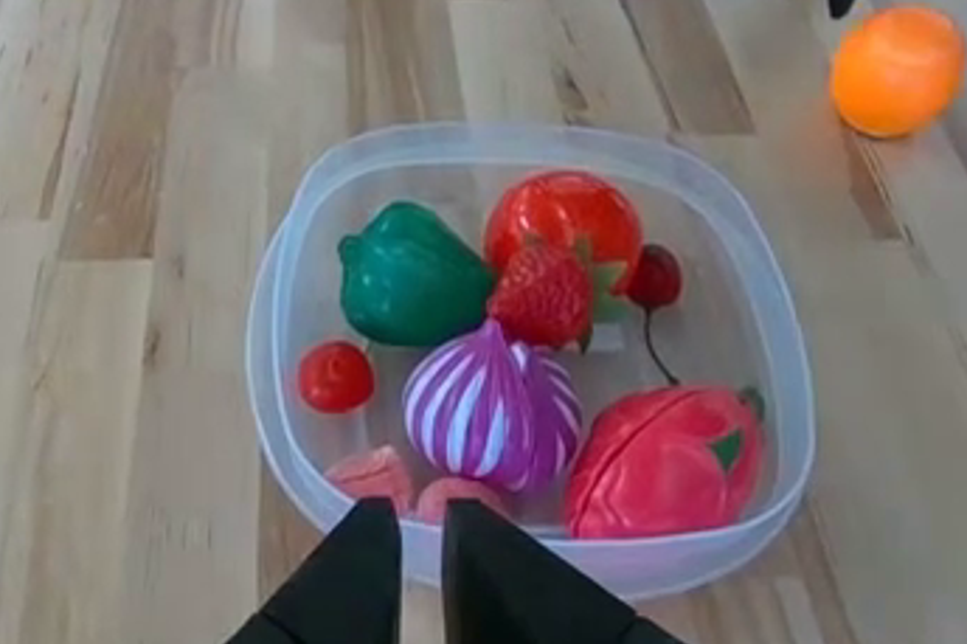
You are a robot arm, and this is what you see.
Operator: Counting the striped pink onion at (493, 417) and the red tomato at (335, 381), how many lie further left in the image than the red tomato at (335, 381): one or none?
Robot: none
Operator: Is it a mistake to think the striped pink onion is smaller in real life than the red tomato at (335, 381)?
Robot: yes
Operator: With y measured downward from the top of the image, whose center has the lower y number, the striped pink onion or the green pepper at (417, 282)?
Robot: the green pepper
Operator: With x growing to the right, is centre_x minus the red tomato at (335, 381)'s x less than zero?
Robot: no
